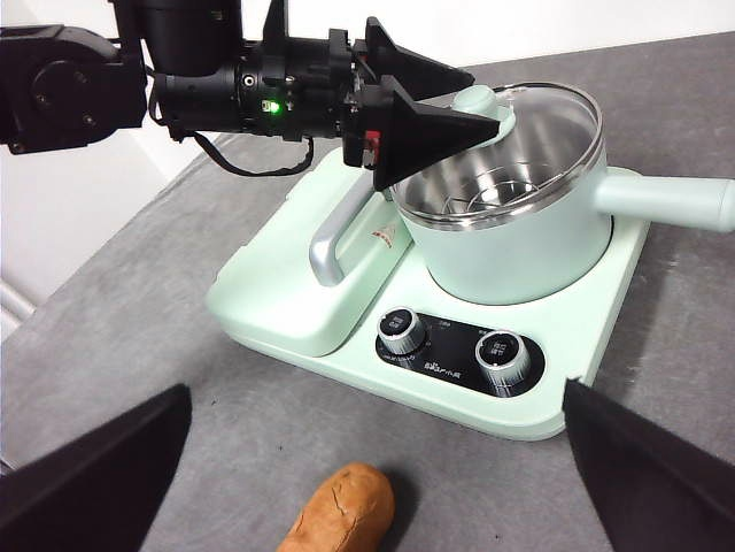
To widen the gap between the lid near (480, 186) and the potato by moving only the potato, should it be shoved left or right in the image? left
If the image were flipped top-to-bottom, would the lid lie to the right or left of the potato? right
